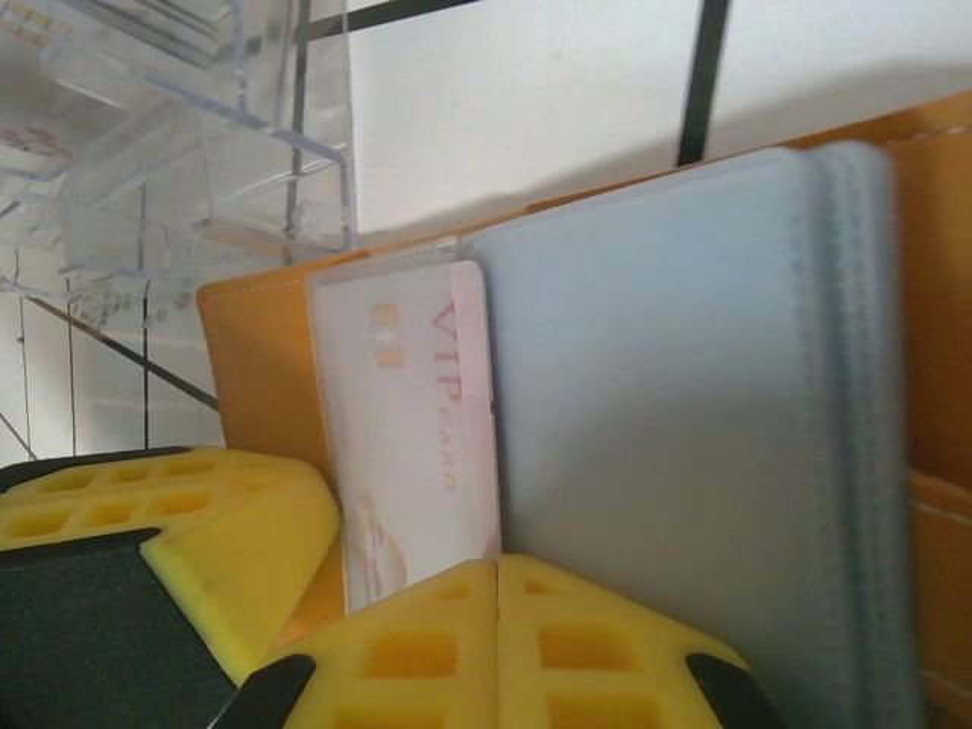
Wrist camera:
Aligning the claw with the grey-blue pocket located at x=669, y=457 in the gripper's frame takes 0.019m to the right and 0.033m up.
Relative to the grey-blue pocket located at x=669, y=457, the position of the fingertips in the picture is lower.
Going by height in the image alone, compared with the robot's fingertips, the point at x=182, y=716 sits lower.
